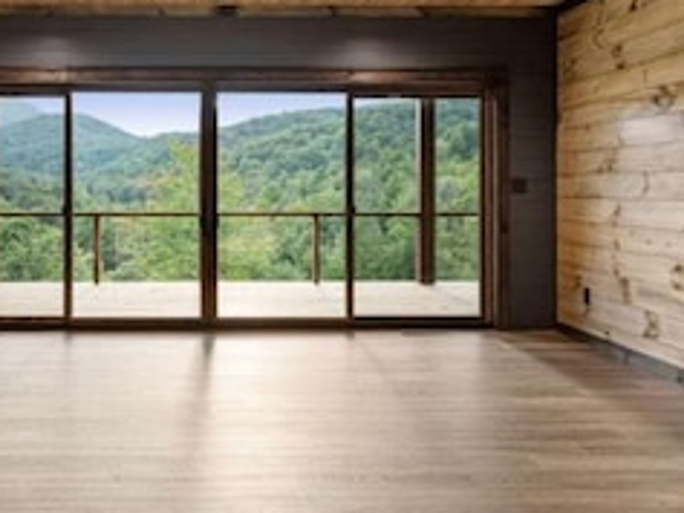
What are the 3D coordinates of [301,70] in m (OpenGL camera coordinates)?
(-0.37, 1.53, -5.75)

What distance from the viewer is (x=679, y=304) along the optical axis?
15.9ft

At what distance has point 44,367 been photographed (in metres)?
4.50

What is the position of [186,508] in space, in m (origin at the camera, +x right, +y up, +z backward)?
(-0.61, -0.92, -2.71)

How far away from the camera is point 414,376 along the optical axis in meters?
4.72

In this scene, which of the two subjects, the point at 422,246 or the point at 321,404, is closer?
the point at 321,404

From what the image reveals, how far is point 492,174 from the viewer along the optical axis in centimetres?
622

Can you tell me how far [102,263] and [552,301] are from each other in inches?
192

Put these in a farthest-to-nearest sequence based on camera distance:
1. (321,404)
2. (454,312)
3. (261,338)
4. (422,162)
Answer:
(422,162) → (454,312) → (261,338) → (321,404)

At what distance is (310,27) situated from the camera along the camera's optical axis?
18.8ft

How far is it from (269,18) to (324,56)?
0.54m

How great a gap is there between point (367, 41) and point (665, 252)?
2.62 m

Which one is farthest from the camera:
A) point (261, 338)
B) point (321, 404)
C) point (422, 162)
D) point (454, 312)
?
point (422, 162)

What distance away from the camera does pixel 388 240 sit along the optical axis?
28.8 feet

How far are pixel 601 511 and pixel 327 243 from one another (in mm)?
6170

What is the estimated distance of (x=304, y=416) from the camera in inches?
151

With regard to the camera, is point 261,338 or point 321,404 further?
point 261,338

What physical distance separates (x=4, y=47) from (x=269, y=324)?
3109mm

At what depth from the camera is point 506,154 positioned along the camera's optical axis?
242 inches

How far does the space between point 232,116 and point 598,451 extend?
3.74 meters

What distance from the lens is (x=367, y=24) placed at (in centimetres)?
582

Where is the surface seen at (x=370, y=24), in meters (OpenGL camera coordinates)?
(0.18, 1.92, -5.82)

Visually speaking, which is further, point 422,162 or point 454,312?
point 422,162
